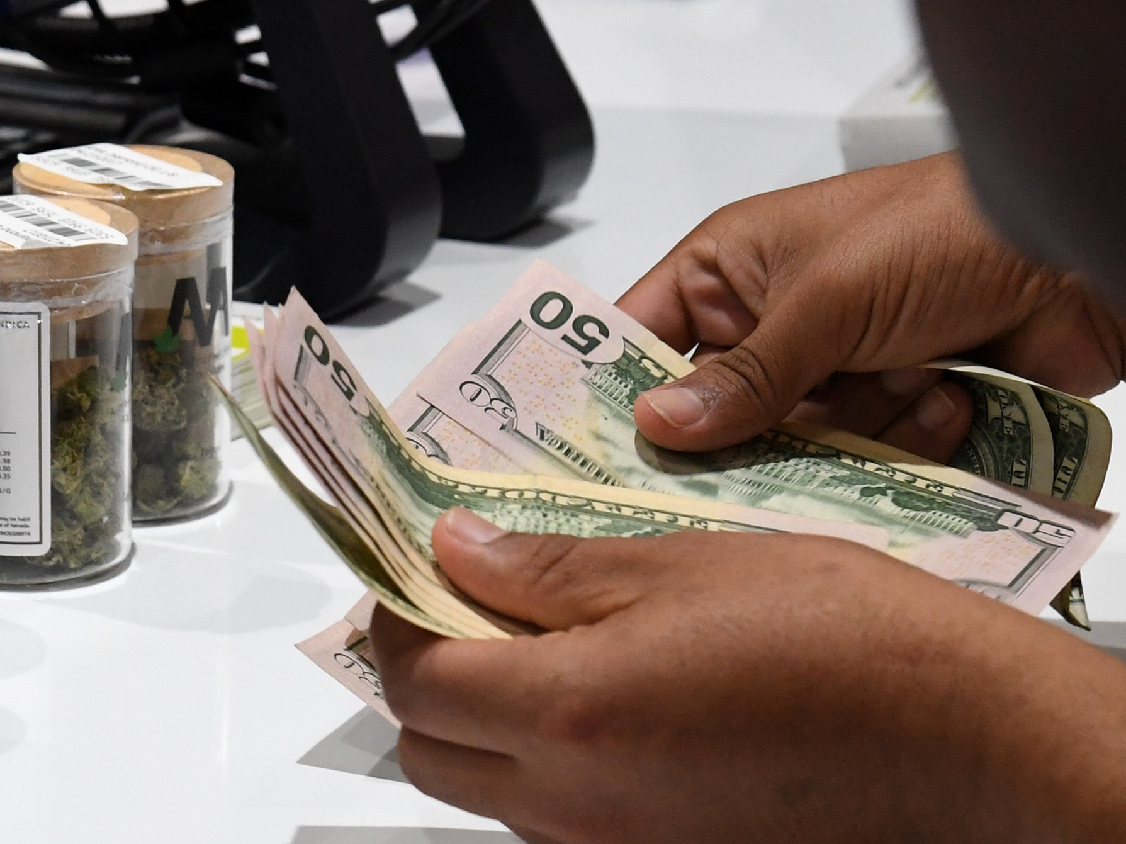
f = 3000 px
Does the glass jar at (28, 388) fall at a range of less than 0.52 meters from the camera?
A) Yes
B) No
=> B) No
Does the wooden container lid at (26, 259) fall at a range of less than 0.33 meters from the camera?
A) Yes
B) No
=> B) No
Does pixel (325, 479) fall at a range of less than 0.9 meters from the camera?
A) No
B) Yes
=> B) Yes
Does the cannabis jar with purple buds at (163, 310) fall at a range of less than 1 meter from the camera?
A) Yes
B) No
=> A) Yes
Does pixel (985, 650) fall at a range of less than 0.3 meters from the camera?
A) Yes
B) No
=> B) No
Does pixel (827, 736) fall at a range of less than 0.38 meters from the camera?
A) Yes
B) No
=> B) No
